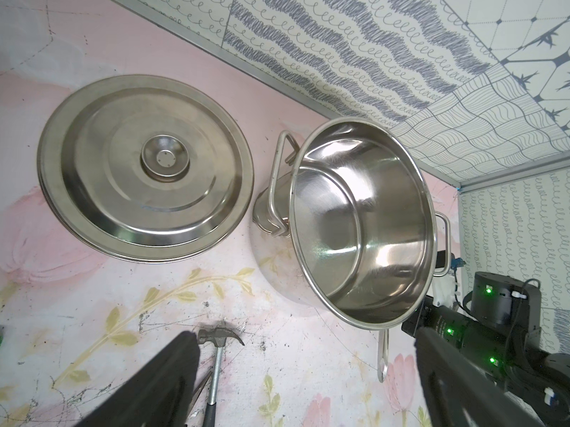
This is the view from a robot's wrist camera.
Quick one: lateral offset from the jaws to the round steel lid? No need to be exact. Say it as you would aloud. two hundred eighteen millimetres left
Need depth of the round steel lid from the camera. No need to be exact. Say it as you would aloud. three hundred twenty-six millimetres
